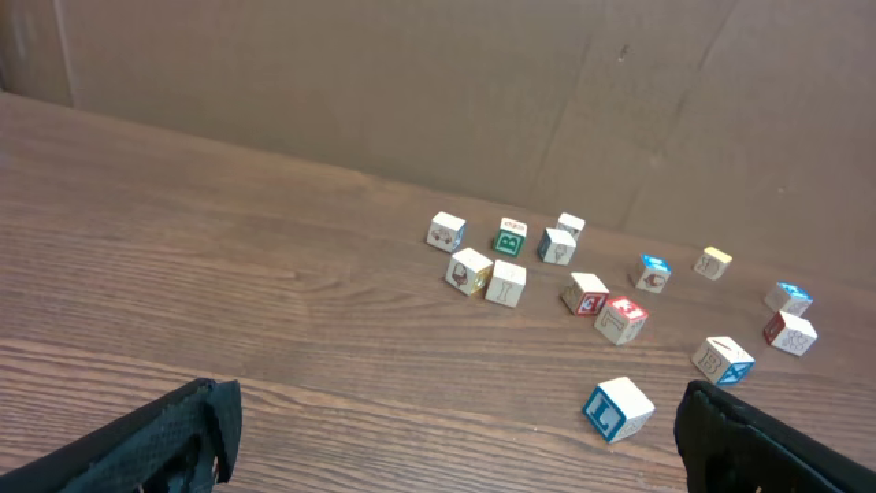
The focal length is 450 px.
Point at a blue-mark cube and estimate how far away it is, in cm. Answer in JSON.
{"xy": [789, 300], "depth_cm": 53.2}
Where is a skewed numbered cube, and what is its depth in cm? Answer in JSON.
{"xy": [470, 267], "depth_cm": 41.2}
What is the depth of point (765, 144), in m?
0.591
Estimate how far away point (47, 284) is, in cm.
31.3
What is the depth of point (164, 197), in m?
0.442
